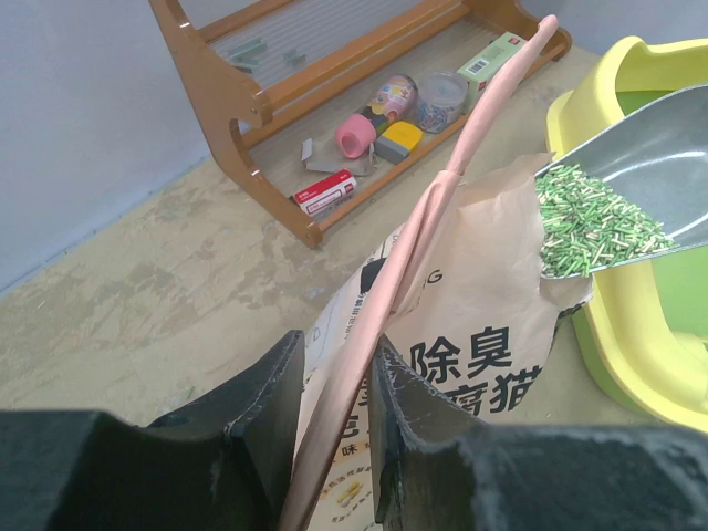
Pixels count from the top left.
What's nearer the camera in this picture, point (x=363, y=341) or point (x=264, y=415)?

point (x=264, y=415)

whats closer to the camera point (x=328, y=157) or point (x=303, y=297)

point (x=303, y=297)

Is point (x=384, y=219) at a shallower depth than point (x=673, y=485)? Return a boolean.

false

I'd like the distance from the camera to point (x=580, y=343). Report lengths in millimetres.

382

